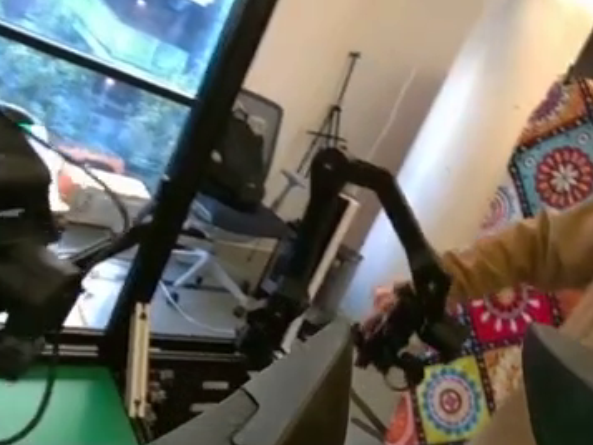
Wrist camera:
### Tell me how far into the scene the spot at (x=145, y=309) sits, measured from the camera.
About 31.7in

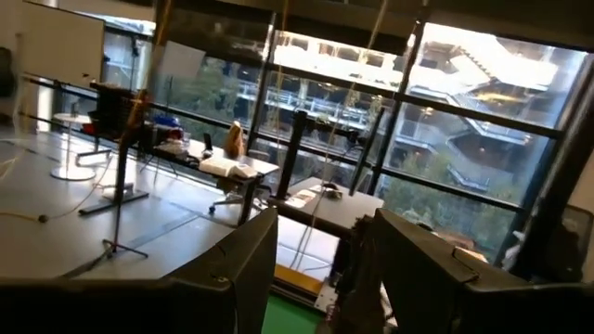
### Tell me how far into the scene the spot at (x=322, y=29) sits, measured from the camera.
About 129.0in

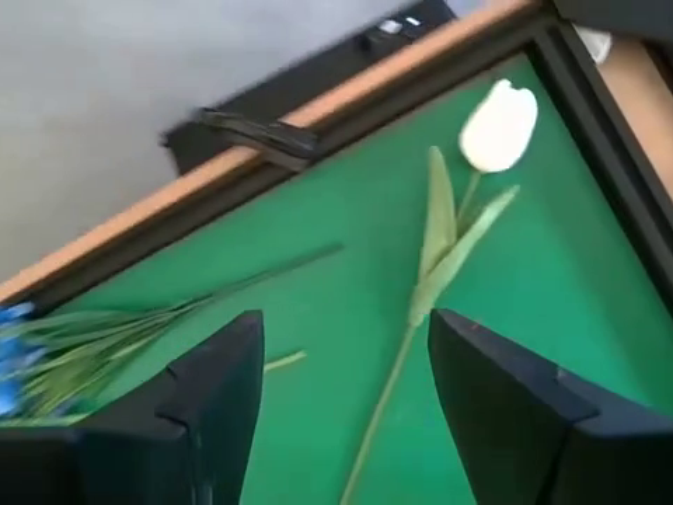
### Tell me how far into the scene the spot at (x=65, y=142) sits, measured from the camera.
About 45.9in

